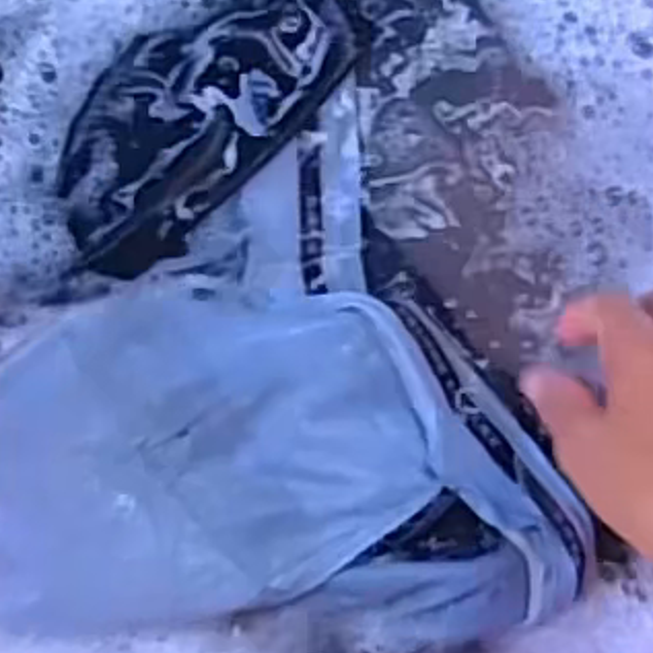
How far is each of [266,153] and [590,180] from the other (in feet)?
0.539

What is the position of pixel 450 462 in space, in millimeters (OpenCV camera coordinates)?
(58, 64, 542)

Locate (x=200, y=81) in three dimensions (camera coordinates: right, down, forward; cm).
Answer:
(-6.1, -11.9, 55.4)

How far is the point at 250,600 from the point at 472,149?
0.805ft

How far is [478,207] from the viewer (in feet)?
1.875

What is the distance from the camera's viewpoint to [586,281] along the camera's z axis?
1.890 feet

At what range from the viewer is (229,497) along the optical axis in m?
0.520

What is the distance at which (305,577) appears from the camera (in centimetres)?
51.9

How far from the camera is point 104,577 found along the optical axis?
1.671 ft

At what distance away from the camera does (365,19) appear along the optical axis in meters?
0.571

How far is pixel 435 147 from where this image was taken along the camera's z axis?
1.875 feet

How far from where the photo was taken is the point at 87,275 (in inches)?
21.42

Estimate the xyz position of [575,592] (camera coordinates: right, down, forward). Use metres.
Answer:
(0.114, 0.122, 0.531)

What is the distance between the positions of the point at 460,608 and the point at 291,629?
7.9 centimetres

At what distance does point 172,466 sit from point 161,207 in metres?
0.124

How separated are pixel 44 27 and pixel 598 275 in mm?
296

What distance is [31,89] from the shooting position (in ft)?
1.774

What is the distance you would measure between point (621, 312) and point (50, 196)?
26.7cm
